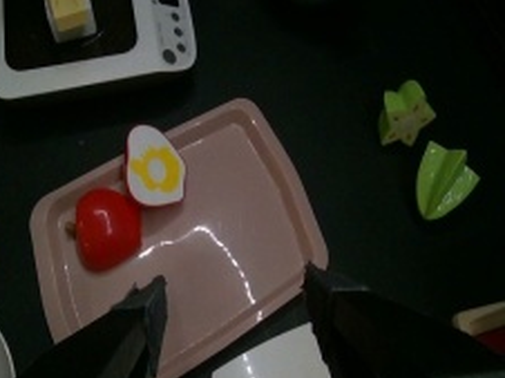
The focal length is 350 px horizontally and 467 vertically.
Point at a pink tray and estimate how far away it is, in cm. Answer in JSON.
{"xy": [233, 197], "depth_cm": 32.9}
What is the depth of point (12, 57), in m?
0.312
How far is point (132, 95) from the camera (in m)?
0.355
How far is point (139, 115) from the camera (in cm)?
34.9
